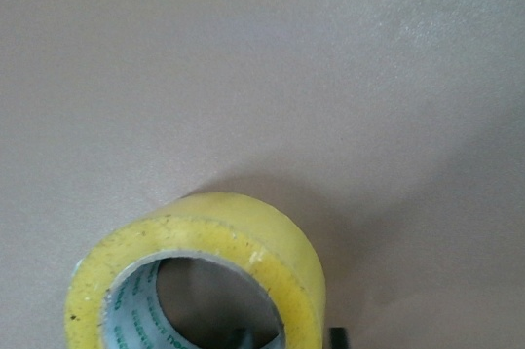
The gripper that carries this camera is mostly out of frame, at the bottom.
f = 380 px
Q: Left or right: where is the tape relative to the jaws?
A: Left.
